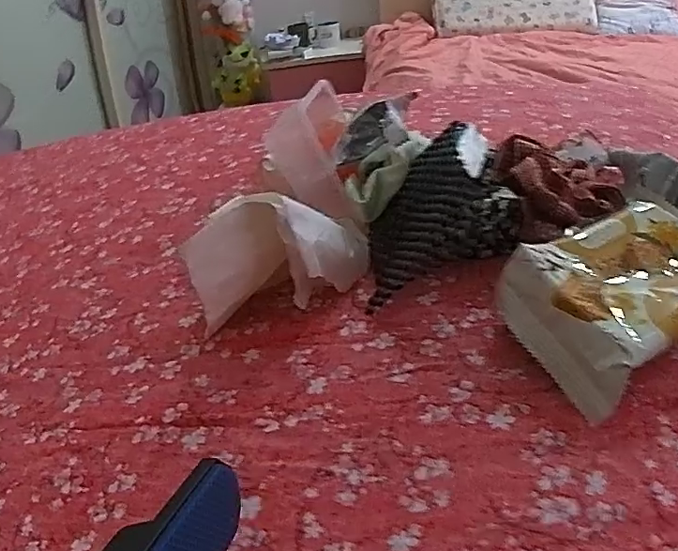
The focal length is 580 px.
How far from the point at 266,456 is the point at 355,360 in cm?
4.9

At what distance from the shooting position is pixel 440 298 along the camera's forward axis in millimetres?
228

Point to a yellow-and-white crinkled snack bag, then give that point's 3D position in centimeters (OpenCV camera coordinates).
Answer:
[625, 296], at (9.5, 0.7, 17.7)

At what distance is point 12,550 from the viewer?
0.15m

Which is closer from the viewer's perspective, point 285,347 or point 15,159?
point 285,347

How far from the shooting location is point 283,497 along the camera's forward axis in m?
0.16

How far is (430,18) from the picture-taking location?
226.0 cm

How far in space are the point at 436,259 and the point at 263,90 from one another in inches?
93.38

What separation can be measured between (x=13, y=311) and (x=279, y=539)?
0.688ft

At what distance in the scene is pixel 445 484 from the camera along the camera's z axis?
0.15 meters

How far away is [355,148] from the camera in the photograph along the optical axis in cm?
26.4

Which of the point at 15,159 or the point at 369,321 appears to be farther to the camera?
the point at 15,159

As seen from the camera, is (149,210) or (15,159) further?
(15,159)

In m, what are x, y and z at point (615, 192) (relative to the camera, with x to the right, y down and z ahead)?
(0.131, -0.041, 0.253)

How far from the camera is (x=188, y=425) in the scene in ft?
0.61

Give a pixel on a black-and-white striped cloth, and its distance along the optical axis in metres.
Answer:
[437, 221], 0.236 metres

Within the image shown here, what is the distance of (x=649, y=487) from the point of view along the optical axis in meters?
0.14

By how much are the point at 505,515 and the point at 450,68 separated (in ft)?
5.70

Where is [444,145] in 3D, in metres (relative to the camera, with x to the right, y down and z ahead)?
(0.045, -0.058, 0.249)
